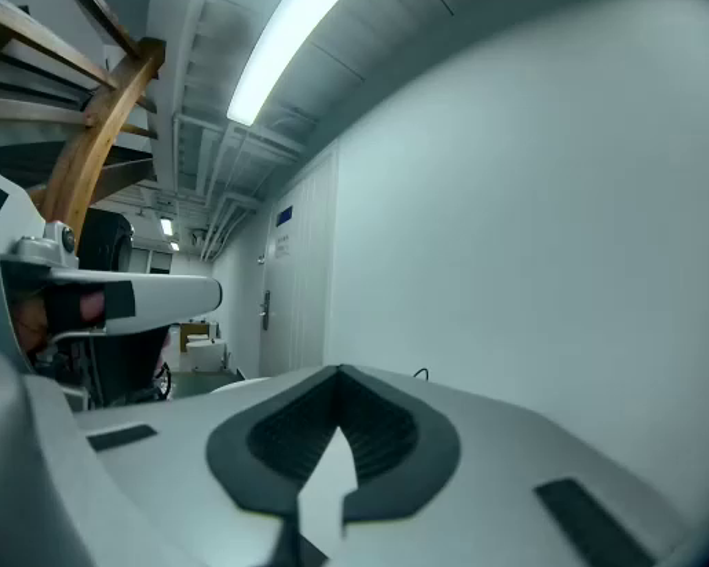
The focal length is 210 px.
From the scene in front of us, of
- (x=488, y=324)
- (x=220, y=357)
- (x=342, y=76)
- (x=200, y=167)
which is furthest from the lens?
(x=220, y=357)

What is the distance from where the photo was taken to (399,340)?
0.713 m

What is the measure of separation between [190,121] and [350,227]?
1458 mm

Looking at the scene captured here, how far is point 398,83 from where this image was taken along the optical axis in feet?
2.467

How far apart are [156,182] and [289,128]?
179.4 centimetres

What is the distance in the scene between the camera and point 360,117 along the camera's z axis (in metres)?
0.941

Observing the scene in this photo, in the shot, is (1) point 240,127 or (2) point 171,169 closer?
(1) point 240,127

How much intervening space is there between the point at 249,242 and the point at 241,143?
1.154 metres

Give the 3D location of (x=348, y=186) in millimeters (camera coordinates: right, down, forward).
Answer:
(-24, -481, 965)

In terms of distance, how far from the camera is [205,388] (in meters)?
1.909

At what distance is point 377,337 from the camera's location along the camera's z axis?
782 millimetres

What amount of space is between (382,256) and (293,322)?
0.740 m

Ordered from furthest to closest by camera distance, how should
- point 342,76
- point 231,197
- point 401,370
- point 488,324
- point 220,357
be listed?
point 220,357 > point 231,197 > point 342,76 > point 401,370 > point 488,324

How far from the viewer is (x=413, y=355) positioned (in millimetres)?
674

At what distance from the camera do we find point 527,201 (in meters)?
0.439

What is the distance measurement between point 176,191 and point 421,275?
107.36 inches

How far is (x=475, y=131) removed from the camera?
52.8 cm

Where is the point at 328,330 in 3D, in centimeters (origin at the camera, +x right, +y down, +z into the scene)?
(-12.5, 23.1, 99.1)

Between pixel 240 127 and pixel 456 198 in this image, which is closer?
pixel 456 198

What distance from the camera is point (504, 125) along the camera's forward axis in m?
0.459

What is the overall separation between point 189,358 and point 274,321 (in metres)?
2.149

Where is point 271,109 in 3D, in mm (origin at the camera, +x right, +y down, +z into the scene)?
(-571, -1225, 1112)

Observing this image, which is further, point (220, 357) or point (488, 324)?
point (220, 357)
